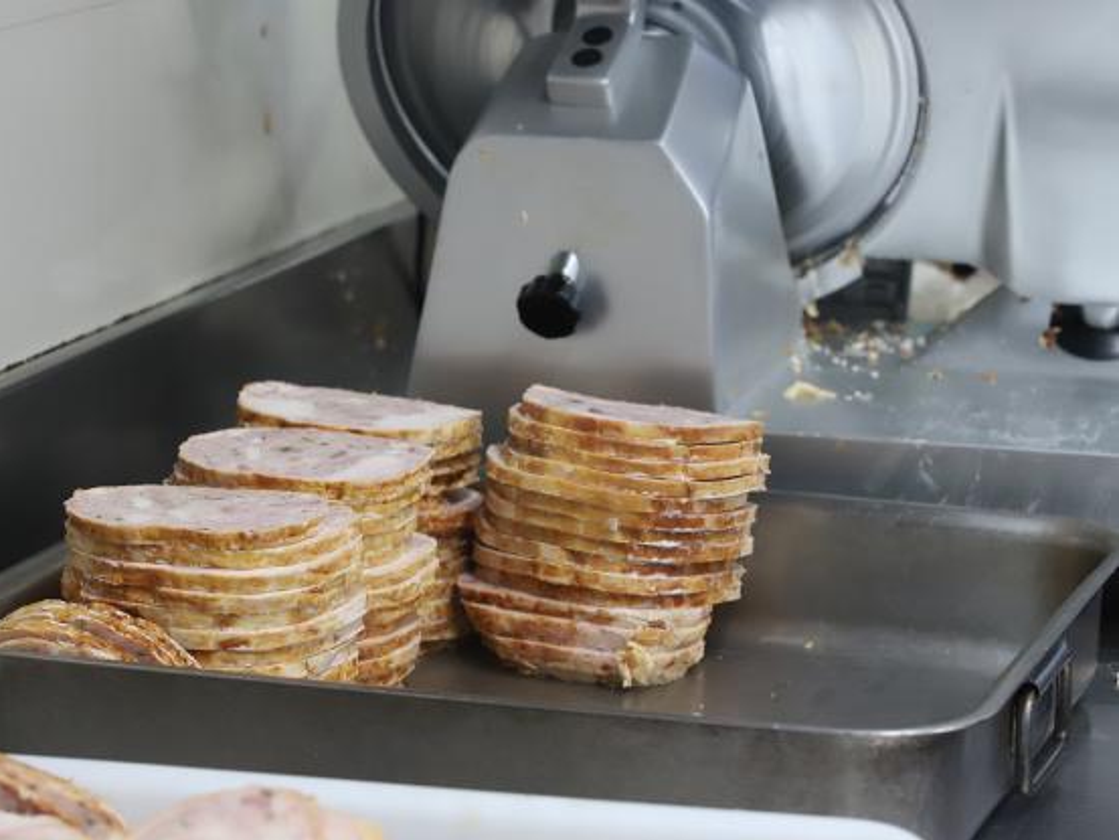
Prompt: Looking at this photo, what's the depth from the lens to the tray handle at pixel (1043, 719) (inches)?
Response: 72.2 in

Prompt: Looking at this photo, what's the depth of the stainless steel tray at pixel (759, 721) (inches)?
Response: 66.8 in

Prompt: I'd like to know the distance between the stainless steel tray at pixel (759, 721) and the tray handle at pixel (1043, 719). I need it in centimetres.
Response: 20.4 cm

